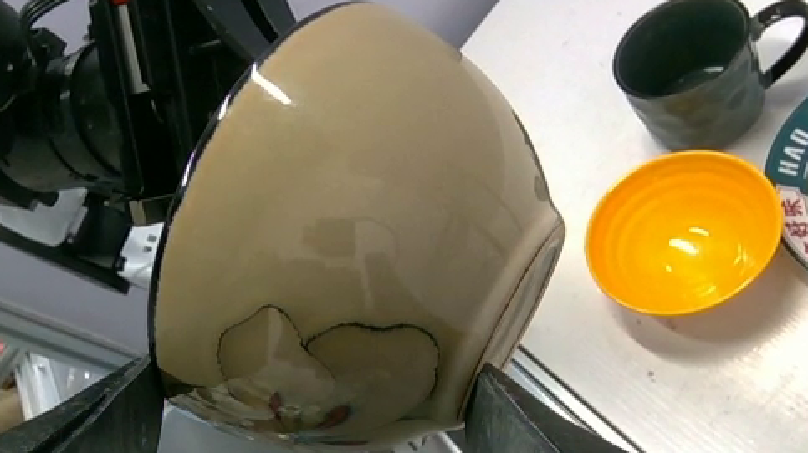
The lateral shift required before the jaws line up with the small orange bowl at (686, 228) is 10 in to the right.
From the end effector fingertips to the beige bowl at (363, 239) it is 2 in.
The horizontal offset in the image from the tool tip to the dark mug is 10 in to the right.
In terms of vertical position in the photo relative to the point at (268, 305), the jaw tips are further down.
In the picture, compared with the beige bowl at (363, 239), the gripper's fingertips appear lower.
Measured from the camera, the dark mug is 18 in away.
